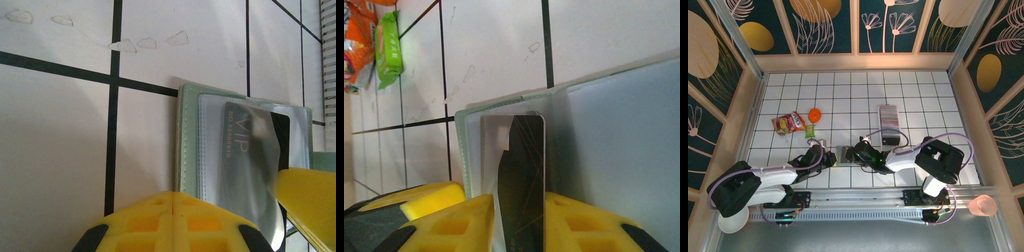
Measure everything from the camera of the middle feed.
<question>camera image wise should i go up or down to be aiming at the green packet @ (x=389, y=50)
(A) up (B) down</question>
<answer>A</answer>
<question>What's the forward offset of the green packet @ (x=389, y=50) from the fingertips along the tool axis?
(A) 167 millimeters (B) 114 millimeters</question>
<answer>A</answer>
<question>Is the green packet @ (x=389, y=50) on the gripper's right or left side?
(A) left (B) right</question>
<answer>A</answer>
